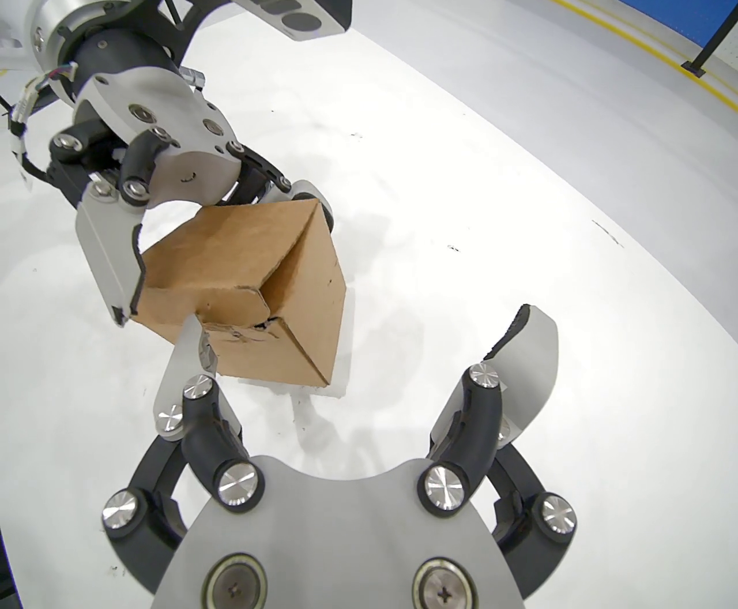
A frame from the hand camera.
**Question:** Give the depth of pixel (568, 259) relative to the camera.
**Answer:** About 236 mm.

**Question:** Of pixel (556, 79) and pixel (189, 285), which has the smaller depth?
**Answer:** Pixel (189, 285) is in front.

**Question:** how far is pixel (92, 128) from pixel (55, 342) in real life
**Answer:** The distance is about 234 mm.

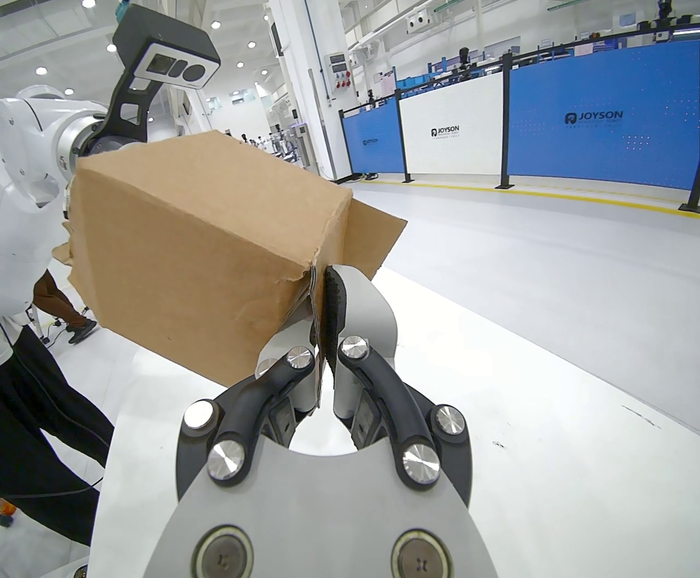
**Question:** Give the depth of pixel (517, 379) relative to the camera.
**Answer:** About 310 mm.

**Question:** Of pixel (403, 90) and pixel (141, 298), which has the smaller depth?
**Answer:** Pixel (141, 298) is in front.

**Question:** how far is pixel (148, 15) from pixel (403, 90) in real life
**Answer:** The distance is about 3872 mm.

